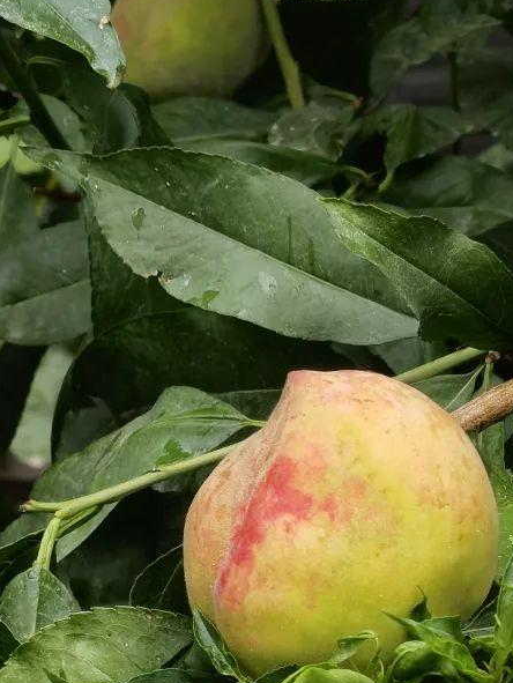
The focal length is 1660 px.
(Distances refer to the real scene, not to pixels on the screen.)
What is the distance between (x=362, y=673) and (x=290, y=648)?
1.0 inches

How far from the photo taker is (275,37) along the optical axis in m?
0.83

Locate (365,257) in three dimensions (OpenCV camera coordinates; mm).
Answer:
(35, -27, 526)

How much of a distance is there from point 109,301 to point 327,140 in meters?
0.18

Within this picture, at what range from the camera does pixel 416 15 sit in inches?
32.1

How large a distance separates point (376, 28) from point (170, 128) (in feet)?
0.42

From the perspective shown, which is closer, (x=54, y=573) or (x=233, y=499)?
(x=233, y=499)

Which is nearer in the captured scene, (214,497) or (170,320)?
(214,497)

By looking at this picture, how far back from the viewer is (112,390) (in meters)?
0.65

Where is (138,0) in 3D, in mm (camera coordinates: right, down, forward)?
(-59, -171, 838)

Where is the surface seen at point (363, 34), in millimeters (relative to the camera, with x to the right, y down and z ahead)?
(54, -154, 831)

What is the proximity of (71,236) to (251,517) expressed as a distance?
0.36 m

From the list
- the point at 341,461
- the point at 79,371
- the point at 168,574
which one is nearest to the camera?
the point at 341,461

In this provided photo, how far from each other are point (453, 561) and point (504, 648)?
60 millimetres

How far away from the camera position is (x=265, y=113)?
2.68ft

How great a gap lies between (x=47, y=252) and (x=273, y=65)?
199 millimetres

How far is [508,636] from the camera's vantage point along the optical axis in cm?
38

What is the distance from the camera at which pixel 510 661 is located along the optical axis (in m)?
0.40

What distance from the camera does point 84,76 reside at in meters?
0.69

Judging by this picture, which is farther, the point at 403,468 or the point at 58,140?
the point at 58,140

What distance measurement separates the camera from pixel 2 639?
1.57ft

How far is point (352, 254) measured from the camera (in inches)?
22.2

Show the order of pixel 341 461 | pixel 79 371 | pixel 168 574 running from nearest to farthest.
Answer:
pixel 341 461 → pixel 168 574 → pixel 79 371
